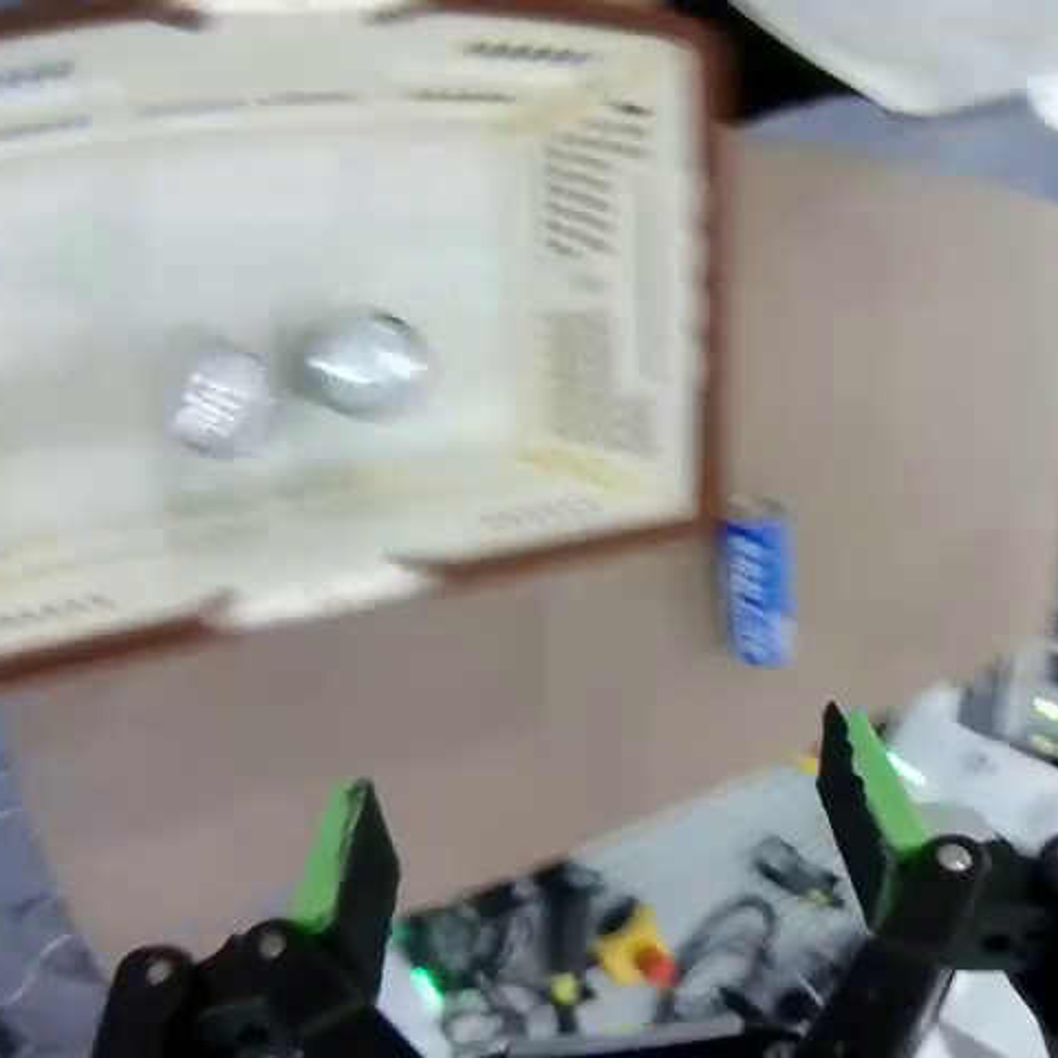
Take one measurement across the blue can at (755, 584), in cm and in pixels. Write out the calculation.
Actual span ≈ 5.8 cm
Edges: (721, 584), (792, 584)
Span in pixels = 792 - 721 = 71 px
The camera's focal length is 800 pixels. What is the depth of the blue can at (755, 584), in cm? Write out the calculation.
Distance = focal length · actual span / span in pixels = 800 · 5.8 / 71 = 65.4 cm
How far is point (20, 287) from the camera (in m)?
0.37
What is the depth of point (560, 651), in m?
0.60
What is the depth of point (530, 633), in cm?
58.9
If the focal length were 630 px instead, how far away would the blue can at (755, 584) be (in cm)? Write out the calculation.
Distance = focal length · actual span / span in pixels = 630 · 5.8 / 71 = 51.5 cm
